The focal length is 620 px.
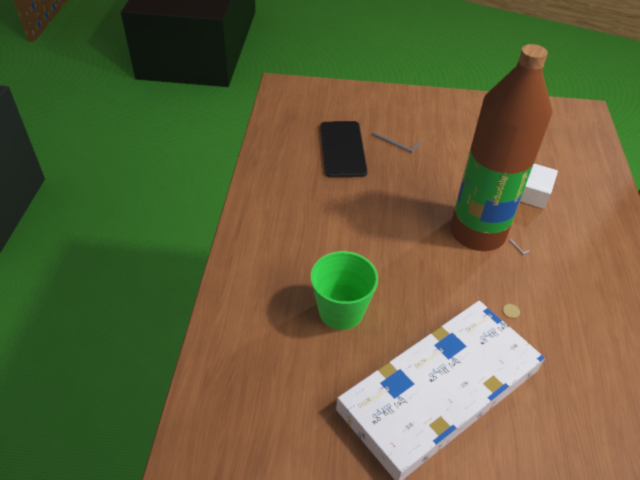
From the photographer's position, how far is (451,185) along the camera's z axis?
1.041 m

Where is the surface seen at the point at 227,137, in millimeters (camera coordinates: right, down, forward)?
(-384, -426, 2584)

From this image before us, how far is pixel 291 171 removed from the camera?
105.3 centimetres

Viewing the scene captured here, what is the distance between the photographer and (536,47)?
0.749 metres

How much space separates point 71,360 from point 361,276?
1.317 meters

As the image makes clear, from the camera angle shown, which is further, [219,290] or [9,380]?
[9,380]

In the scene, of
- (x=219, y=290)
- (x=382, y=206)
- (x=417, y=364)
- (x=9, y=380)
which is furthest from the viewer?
(x=9, y=380)

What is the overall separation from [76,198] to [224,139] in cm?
63.0

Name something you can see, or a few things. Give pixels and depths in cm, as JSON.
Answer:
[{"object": "phone", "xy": [343, 149], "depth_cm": 108.4}, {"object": "bottle", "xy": [502, 153], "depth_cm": 80.7}]

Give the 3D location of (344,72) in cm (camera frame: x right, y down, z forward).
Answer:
(11.6, -79.2, 294.3)

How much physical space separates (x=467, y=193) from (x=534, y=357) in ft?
0.809

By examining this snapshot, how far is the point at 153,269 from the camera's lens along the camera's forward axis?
209.2 cm

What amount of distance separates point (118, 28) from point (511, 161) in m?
2.837

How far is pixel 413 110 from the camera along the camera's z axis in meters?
1.183

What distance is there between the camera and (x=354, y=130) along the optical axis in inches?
44.17

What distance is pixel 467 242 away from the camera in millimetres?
940

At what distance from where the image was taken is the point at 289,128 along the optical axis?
113.4 cm

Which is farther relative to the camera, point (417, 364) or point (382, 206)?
point (382, 206)
